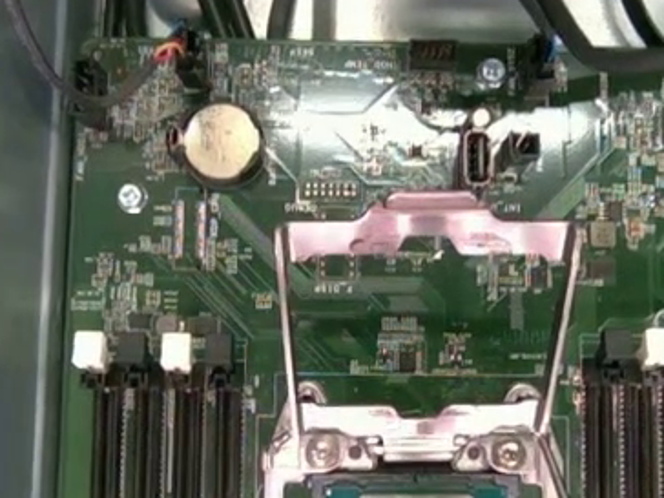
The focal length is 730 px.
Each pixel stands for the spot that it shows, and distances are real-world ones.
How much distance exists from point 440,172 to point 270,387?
72 mm

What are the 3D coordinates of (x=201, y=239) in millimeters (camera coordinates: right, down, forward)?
(-34, -2, 192)

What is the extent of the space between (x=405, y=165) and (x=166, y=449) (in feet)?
0.313

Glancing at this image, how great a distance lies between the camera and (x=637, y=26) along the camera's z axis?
0.203 m

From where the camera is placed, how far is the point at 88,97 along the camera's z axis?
183mm

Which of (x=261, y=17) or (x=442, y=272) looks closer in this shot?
(x=442, y=272)

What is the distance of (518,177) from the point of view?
192mm

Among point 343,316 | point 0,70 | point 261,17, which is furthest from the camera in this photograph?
point 261,17

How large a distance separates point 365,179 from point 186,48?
0.055 meters

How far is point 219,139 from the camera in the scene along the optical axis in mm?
190

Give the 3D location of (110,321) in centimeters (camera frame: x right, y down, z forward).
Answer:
(-5.7, 1.9, 19.0)

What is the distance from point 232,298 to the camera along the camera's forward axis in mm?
190

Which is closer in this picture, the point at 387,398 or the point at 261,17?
the point at 387,398

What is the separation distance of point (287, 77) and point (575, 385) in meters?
0.111

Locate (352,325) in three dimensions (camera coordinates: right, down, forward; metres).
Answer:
(0.006, 0.020, 0.187)

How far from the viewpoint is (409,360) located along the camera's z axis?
0.185m

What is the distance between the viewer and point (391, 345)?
18.6 centimetres

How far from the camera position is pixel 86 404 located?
185mm

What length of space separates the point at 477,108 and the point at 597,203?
0.136 feet

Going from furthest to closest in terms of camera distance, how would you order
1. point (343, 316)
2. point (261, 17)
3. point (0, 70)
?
point (261, 17), point (343, 316), point (0, 70)

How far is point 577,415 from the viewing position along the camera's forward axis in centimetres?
18.0

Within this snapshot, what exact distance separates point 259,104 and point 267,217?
0.101 feet

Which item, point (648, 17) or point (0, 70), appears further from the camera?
point (648, 17)
